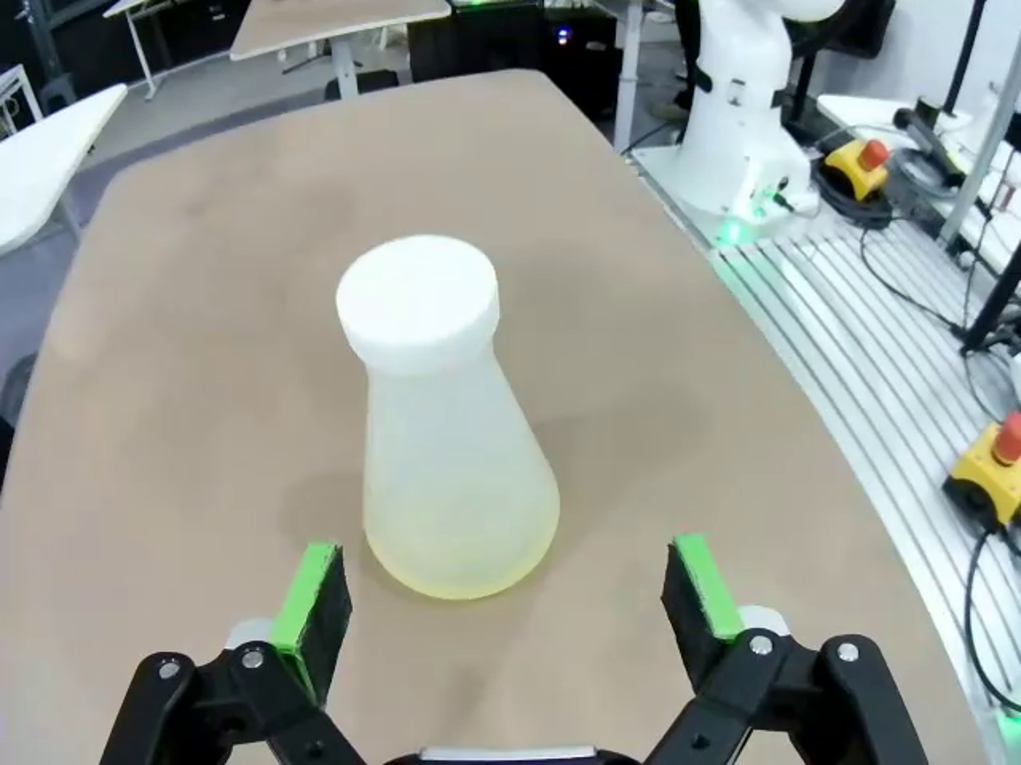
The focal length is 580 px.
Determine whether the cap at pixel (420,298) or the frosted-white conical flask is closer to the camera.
cap
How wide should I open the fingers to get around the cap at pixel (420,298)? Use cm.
4.9
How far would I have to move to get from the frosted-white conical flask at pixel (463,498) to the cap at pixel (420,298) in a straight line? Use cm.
8.5
